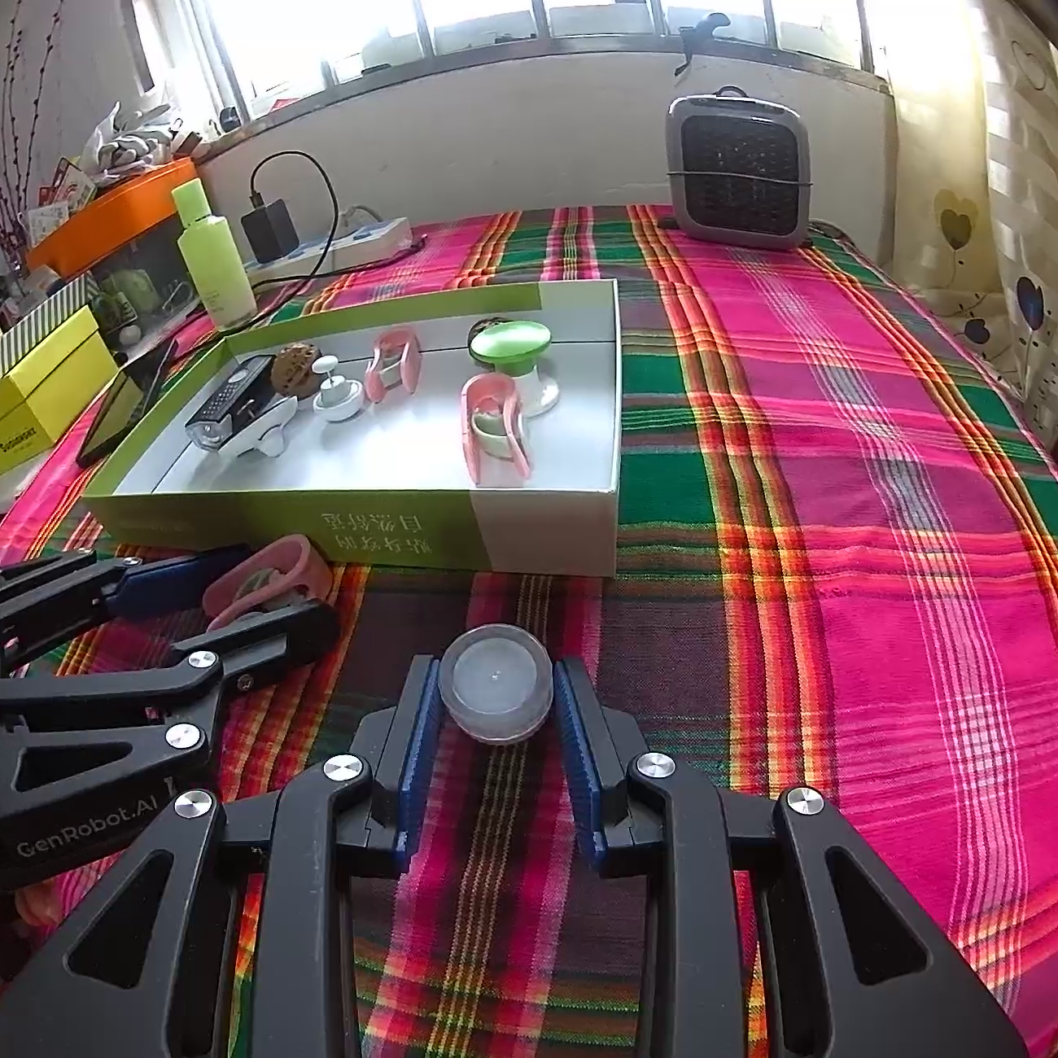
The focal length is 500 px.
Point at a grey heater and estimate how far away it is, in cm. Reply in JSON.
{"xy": [737, 155], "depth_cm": 25.9}
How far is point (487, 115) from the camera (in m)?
0.43
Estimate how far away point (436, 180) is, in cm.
50.7
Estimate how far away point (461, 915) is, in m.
0.09
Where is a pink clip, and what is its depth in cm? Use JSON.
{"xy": [299, 570], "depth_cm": 14.8}
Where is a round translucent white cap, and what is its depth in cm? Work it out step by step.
Pixel: (497, 666)
Endpoints: (495, 624), (495, 744)
Size in pixels = 744 - 624 = 120 px
Actual size ≈ 2.9 cm
Distance = focal length × actual size / size in pixels = 500 × 2.9 / 120 = 12.1 cm
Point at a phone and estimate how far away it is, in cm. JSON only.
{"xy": [140, 380], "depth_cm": 33.8}
